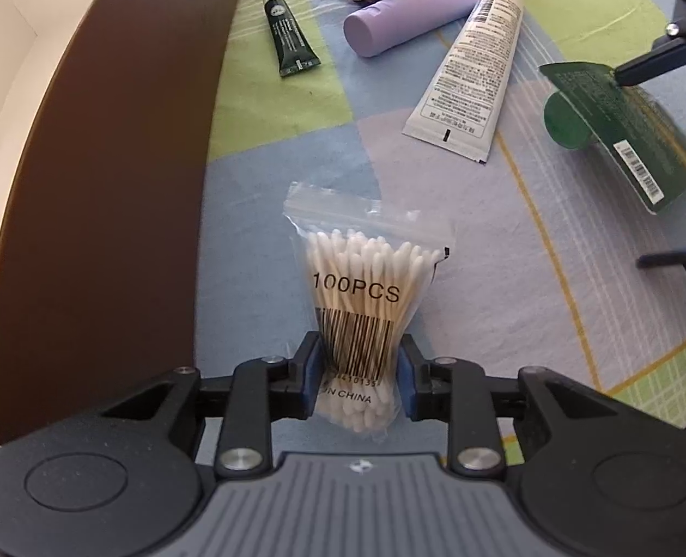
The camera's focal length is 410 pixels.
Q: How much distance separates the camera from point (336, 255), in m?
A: 0.151
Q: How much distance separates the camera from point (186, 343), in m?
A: 0.177
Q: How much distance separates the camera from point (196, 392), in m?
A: 0.090
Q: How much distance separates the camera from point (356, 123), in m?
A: 0.208
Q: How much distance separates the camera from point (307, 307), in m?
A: 0.186
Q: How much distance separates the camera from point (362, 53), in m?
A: 0.211
